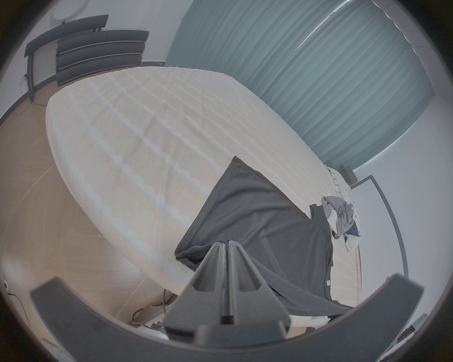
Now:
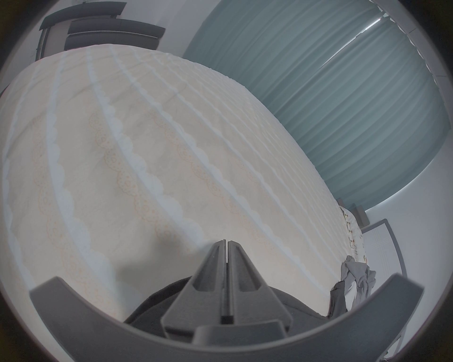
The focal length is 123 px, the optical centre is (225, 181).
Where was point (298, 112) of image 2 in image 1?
[281, 91]
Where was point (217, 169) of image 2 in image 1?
[234, 138]
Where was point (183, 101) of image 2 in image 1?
[208, 108]
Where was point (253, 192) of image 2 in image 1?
[250, 146]
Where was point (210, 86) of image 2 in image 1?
[213, 90]
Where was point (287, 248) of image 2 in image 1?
[270, 169]
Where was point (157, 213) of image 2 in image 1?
[222, 150]
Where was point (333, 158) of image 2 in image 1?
[317, 126]
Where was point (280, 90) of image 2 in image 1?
[263, 74]
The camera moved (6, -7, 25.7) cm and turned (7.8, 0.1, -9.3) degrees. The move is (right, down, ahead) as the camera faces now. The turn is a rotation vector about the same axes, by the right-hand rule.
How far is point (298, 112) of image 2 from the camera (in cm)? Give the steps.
Match in image 1: (281, 91)
Lens distortion: too large to triangulate
Depth ~ 104.0 cm
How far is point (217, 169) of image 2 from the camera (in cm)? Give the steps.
Match in image 1: (234, 138)
Lens distortion: small
Corrected for the turn = (234, 138) rotated by (-7.8, -0.1, 9.3) degrees = (239, 158)
Disparity in x = 239 - 217 = 22 px
Pixels from centre = 239 - 225 = 14 px
Depth = (focal length * move right - pixels from centre * move ahead) / disparity = (123 * 6 - 14 * 25.7) / 22 = (738 - 359.8) / 22 = 378.2 / 22 = 17.2 cm
